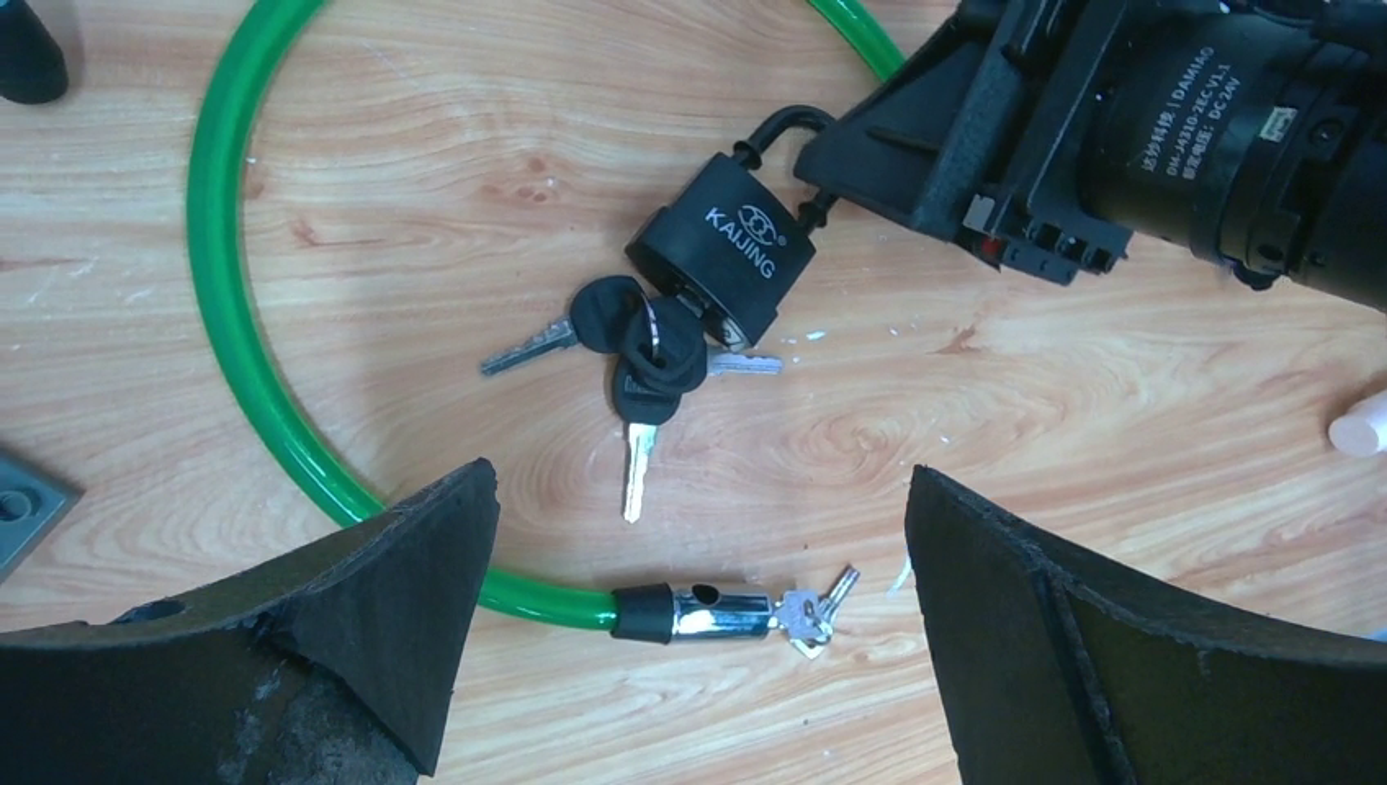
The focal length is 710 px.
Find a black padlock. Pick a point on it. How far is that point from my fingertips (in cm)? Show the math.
Where the fingertips would meet: pixel (699, 482), depth ≈ 14.9 cm
Black padlock: pixel (720, 249), depth ≈ 24.0 cm
Ahead = object depth − fingertip depth = 24.0 − 14.9 = 9.1 cm
Right of the fingertips ≈ 0.6 cm
Down from the fingertips ≈ -6.8 cm
Straight-line distance = √(ahead² + right² + down²) = √(9.1² + 0.6² + (-6.8)²) = 11.4 cm
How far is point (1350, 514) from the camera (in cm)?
42.2
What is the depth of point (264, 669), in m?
0.07
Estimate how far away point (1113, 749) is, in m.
0.07
